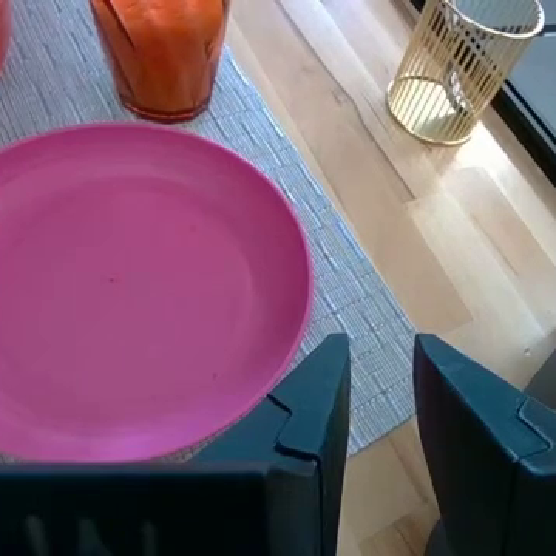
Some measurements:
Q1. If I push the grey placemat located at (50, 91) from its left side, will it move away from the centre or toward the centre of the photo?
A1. Toward the centre.

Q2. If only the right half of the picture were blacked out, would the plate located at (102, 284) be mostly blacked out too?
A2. No.

